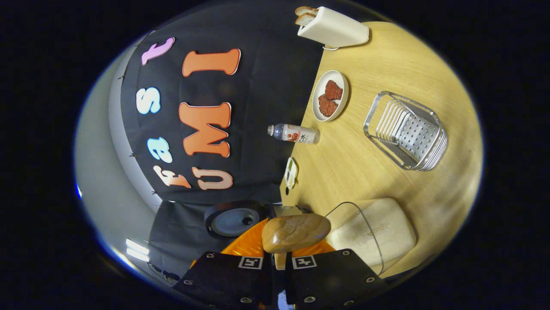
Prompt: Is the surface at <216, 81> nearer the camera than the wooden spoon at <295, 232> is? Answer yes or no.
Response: no

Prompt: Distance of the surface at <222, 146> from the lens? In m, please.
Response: around 0.779m

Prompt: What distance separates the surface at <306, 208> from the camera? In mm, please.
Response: around 575mm

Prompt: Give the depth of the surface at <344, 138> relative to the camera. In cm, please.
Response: around 36.1cm

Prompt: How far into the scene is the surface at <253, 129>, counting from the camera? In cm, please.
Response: around 74.7cm

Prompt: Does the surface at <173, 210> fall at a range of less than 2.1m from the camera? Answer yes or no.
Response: yes

